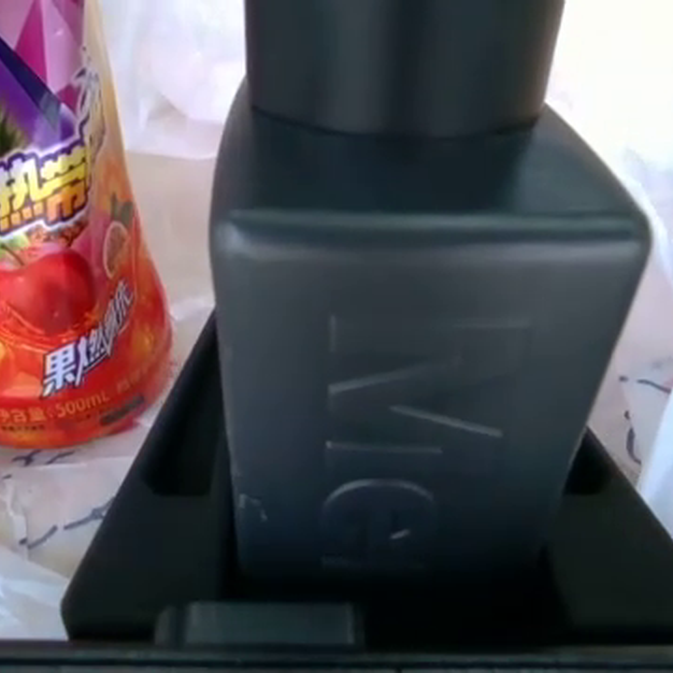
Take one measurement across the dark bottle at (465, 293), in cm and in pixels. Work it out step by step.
True span ≈ 3.6 cm
Endpoints: (215, 293), (634, 293)
Apparent span = 634 - 215 = 419 px
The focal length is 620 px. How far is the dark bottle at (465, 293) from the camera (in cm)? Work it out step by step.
Depth = focal length · true span / apparent span = 620 · 3.6 / 419 = 5.3 cm
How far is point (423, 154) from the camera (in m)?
0.058
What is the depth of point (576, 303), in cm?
5.3
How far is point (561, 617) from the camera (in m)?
0.067
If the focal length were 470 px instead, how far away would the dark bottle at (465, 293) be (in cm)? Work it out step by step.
Depth = focal length · true span / apparent span = 470 · 3.6 / 419 = 4.0 cm
